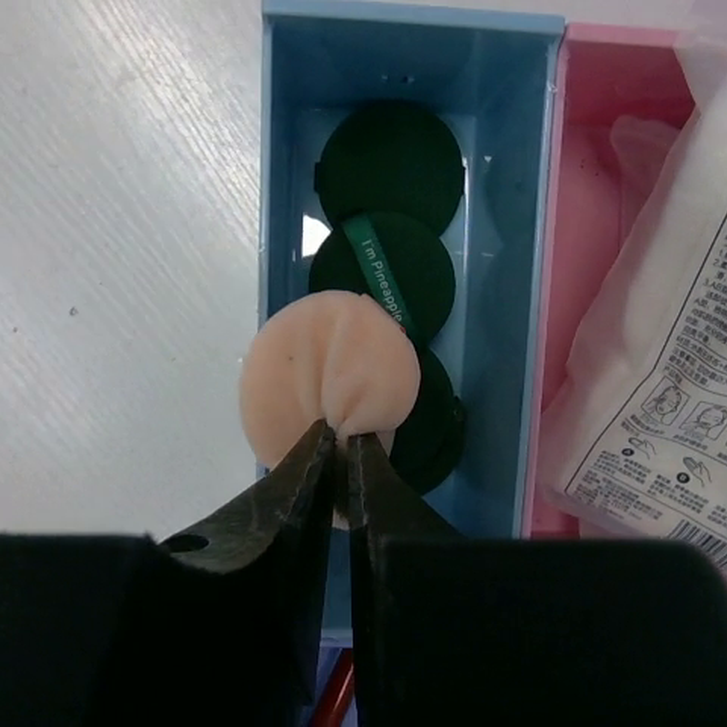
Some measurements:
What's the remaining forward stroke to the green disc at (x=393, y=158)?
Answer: About 10.5 centimetres along the axis.
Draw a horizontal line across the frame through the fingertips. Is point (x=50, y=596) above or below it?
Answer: Point (x=50, y=596) appears below the fingertips in the frame.
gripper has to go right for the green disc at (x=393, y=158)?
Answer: yes
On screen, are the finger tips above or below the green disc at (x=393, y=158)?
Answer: The finger tips appear below the green disc at (x=393, y=158) in the camera image.
